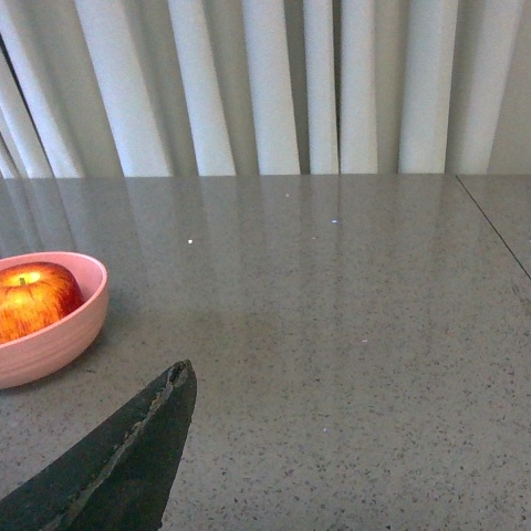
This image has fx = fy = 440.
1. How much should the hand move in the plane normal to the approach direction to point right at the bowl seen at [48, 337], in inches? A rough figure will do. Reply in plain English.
The sideways and vertical offset from the gripper's axis to the bowl seen at [48, 337] is 7 inches to the left and 4 inches down.
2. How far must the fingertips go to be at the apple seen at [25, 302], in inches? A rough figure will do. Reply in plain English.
Something like 11 inches.
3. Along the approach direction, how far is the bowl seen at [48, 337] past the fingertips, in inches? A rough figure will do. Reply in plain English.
Something like 6 inches.
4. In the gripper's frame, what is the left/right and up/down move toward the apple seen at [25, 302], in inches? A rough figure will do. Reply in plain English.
It's 8 inches to the left and 4 inches down.
